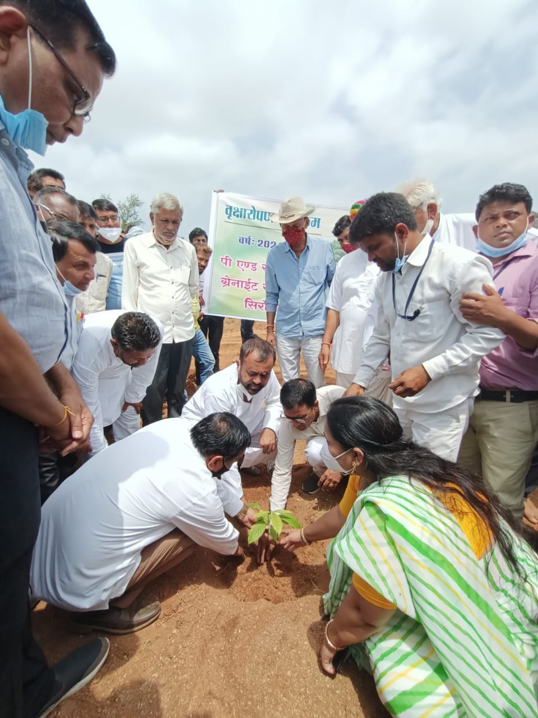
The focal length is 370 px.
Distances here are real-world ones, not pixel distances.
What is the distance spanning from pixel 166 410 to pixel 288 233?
2.98 metres

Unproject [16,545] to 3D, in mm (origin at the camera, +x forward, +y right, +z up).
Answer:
(1008, -680, -502)

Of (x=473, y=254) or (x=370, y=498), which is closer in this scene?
(x=370, y=498)

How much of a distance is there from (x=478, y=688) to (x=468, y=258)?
180 centimetres

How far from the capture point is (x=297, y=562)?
2639mm

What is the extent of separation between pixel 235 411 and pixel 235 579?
124 centimetres

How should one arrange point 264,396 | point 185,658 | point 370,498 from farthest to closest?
point 264,396 → point 185,658 → point 370,498

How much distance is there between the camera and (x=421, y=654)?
1.41m

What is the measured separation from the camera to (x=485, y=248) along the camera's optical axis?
238 centimetres

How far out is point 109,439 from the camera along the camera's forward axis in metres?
3.94

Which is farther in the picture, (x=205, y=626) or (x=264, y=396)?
(x=264, y=396)

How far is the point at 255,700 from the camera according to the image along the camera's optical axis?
5.30ft

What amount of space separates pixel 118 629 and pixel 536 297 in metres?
2.92

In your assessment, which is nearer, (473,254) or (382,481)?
(382,481)

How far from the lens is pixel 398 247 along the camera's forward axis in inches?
81.8

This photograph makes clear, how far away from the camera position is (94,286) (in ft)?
12.5

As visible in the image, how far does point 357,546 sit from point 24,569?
1.11m

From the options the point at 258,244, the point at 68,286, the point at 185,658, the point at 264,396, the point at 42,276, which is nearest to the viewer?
the point at 42,276

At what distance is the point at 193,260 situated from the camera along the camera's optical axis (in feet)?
13.4

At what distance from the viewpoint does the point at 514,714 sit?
1196 mm

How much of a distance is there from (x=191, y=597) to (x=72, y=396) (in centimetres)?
149

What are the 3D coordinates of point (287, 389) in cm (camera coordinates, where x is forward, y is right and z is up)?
(291, 14, -24)

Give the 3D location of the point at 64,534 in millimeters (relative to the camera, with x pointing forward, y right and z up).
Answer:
(1806, -985, -847)
